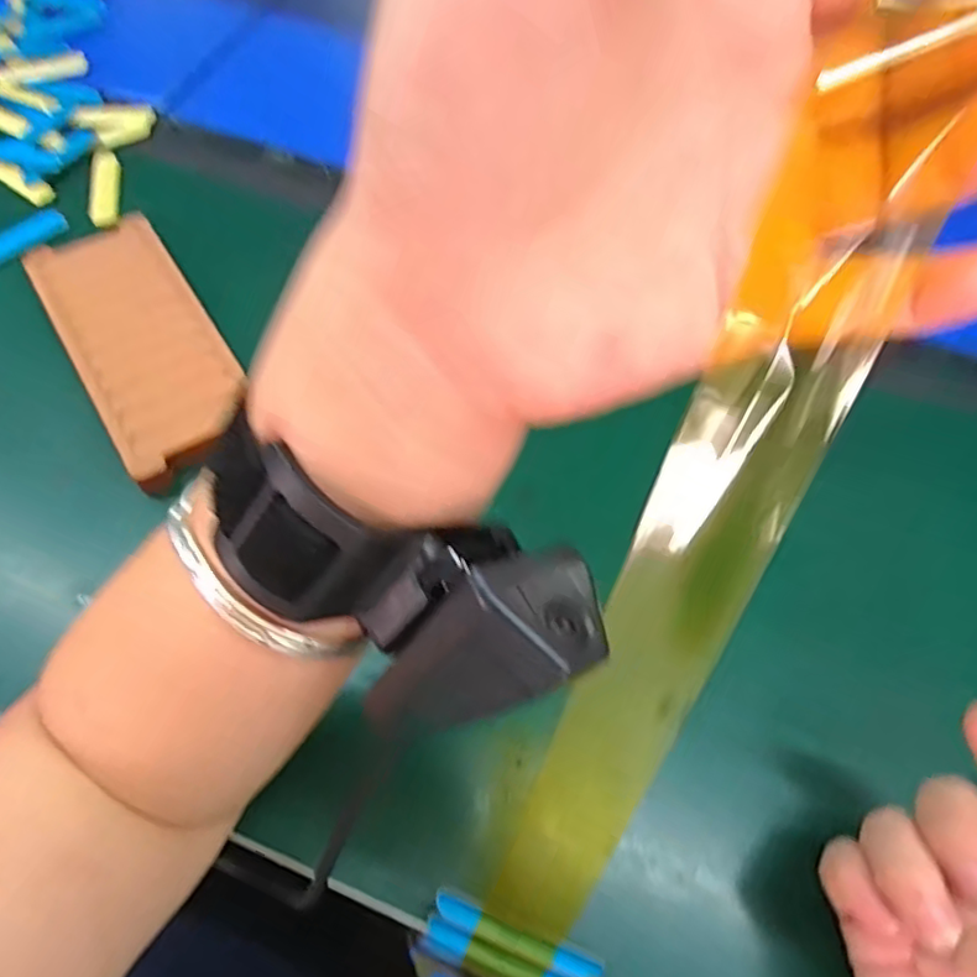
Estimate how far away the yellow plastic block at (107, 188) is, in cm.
45.3
